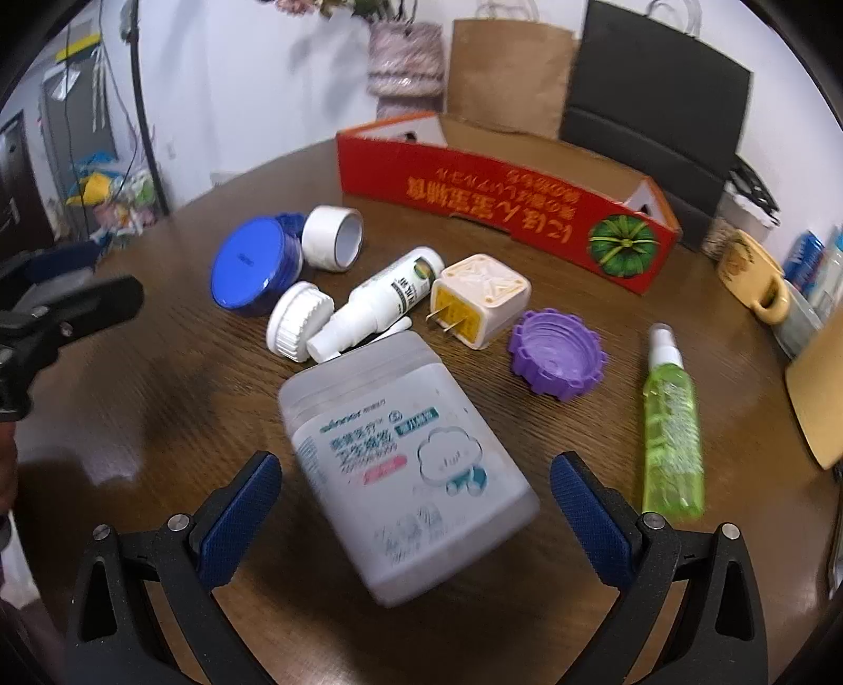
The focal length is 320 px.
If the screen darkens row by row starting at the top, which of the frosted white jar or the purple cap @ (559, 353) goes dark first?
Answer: The purple cap
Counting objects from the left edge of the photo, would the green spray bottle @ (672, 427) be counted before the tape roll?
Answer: No
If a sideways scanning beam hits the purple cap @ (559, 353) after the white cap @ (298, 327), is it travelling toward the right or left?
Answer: Right
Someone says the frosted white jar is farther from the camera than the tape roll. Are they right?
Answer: No
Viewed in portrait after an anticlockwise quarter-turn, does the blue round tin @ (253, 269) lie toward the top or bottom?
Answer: Bottom
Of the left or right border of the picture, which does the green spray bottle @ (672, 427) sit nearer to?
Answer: Right
